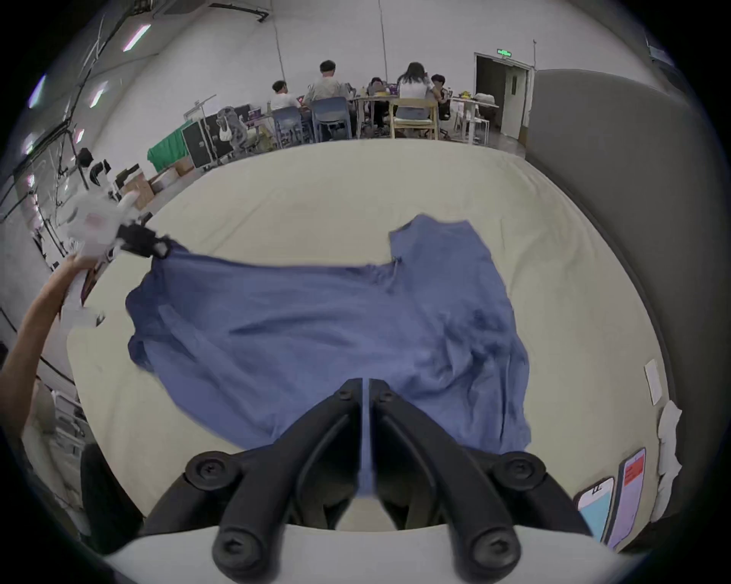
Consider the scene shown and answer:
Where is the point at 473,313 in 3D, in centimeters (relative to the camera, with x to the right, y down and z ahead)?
(12.9, 2.5, 23.8)

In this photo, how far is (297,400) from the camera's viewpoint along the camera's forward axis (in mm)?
206

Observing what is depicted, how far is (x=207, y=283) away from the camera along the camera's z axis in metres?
0.331

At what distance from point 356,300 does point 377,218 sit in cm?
21.4

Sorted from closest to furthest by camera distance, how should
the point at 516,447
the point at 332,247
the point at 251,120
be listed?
the point at 516,447 → the point at 332,247 → the point at 251,120

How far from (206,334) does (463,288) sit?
1.232ft

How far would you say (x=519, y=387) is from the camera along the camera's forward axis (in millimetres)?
176

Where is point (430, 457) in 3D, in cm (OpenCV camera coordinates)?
(2.5, 6.3, 6.5)

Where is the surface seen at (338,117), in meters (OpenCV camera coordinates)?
(-0.347, -2.267, 2.194)

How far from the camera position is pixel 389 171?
592mm

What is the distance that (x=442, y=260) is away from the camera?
1.008ft

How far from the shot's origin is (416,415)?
0.269 feet

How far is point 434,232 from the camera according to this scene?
34.2 centimetres

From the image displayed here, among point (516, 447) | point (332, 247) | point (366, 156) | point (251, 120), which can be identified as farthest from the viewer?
point (251, 120)

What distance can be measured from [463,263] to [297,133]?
3.702 meters

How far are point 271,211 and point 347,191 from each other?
0.657 ft

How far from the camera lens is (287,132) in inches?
106.43

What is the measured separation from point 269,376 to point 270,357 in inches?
1.00

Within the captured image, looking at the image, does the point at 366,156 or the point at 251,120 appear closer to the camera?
the point at 366,156

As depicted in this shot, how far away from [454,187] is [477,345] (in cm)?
45.6

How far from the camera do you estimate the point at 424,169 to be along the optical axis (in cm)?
59.2

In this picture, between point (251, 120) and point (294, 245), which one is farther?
point (251, 120)

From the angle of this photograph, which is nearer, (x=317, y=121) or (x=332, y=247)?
(x=332, y=247)
